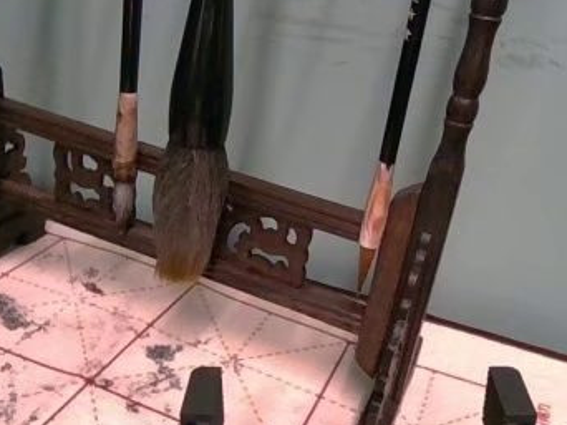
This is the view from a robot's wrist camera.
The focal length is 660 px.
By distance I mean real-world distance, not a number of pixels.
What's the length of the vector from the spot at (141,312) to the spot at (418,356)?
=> 156 millimetres
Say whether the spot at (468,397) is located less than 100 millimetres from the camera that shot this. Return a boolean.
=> false
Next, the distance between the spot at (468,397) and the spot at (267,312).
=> 121 millimetres
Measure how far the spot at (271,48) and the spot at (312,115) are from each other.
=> 47 millimetres
